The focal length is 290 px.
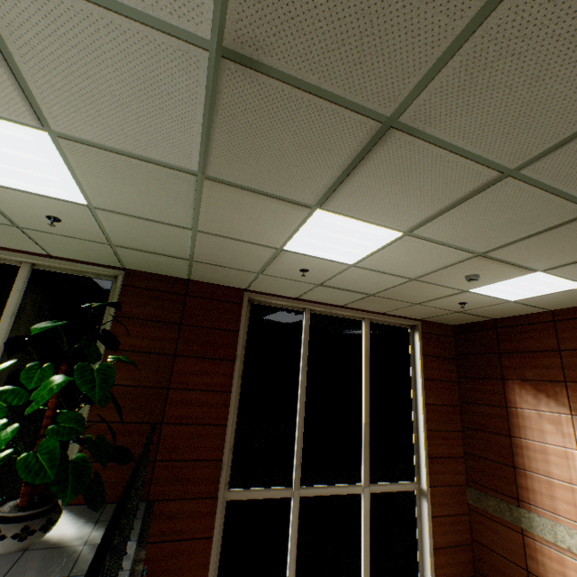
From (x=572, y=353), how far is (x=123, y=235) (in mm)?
6890

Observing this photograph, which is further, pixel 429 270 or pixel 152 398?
pixel 152 398

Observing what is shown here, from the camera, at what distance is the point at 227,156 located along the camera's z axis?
2.05 metres

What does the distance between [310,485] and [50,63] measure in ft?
19.7

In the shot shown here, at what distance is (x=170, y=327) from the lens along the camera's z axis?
4.71m

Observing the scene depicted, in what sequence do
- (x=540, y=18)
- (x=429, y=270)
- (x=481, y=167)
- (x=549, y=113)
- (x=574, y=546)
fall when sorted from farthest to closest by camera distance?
(x=574, y=546), (x=429, y=270), (x=481, y=167), (x=549, y=113), (x=540, y=18)

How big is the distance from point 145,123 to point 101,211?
60.5 inches

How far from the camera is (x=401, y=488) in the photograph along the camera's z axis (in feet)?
18.3

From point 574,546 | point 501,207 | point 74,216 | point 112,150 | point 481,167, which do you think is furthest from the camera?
point 574,546

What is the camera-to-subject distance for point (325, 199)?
8.12 feet

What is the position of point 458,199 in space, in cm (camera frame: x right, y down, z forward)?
(136, -71, 231)

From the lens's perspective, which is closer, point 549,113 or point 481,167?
point 549,113

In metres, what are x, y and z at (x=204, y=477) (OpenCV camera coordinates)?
(-1.27, 2.85, 4.36)

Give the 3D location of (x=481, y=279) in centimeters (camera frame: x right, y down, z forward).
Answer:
(261, -13, 389)

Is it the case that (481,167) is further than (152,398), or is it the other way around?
(152,398)

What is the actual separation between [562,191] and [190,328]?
4738 millimetres

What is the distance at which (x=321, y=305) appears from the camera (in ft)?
18.8

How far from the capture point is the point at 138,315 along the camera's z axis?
15.0 feet

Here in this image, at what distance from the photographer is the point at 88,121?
1.85 metres

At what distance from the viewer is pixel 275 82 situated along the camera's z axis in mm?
1504

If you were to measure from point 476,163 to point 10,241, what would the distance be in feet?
17.9

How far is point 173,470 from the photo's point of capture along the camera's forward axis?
4.25m

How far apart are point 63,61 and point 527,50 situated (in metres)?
2.23
